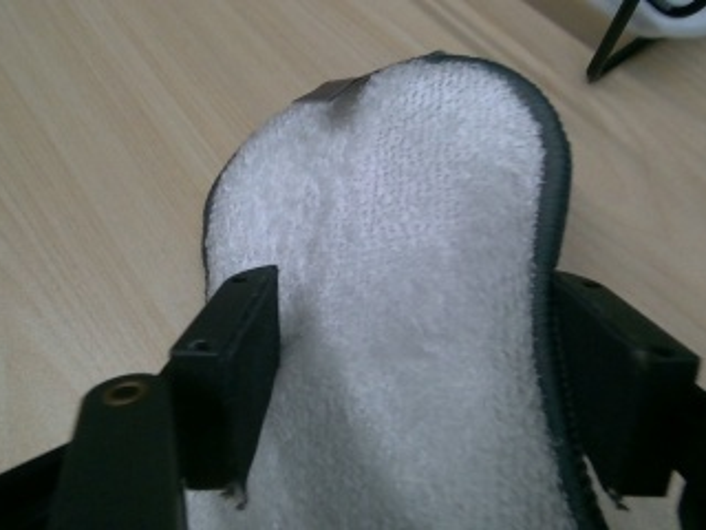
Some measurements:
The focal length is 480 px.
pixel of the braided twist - not visible
nearer of the white terry insole @ <402, 299> and the surface at <557, 82> - the white terry insole @ <402, 299>
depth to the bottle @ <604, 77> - no bottle visible
